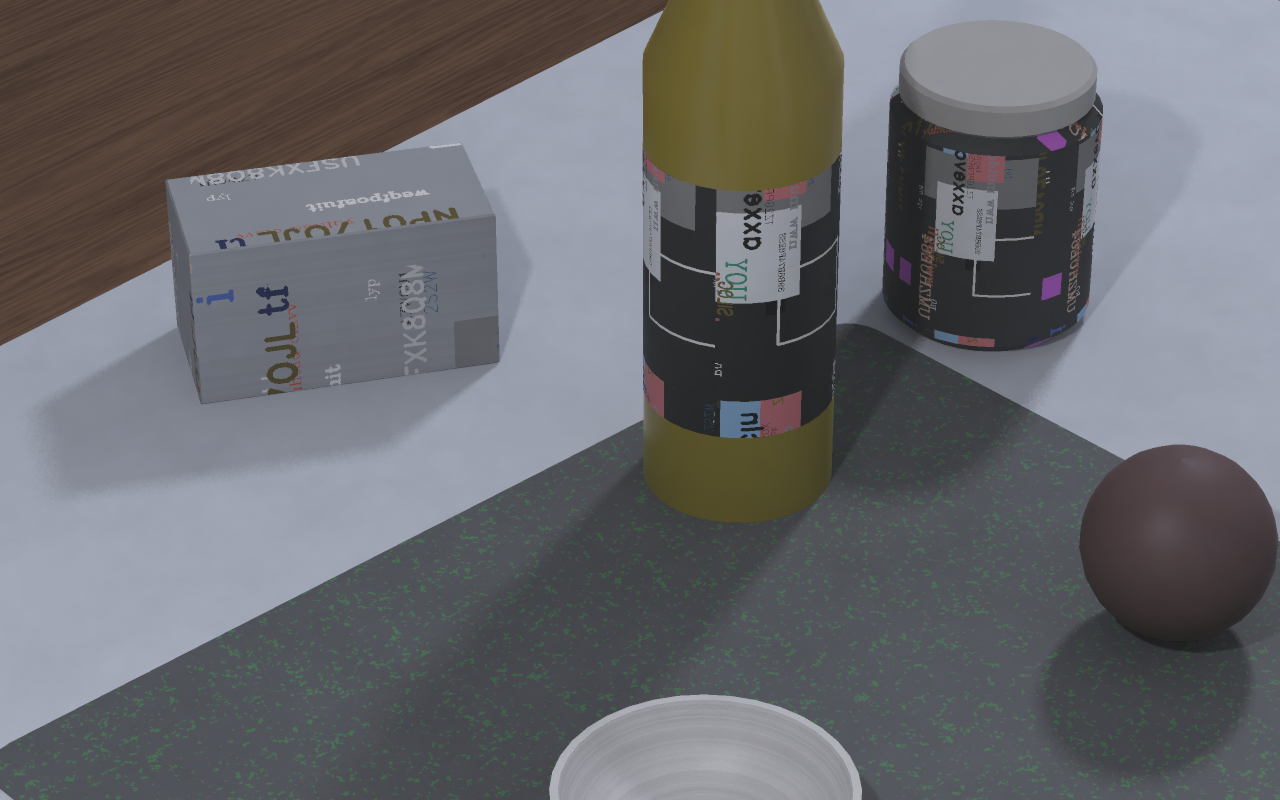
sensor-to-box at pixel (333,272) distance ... 1.49 m
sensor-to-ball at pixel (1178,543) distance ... 1.32 m
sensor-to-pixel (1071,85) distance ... 1.49 m
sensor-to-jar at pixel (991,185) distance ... 1.49 m
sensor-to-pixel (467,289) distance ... 1.51 m
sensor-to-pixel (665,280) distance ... 1.39 m
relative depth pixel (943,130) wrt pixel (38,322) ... -1.31 m
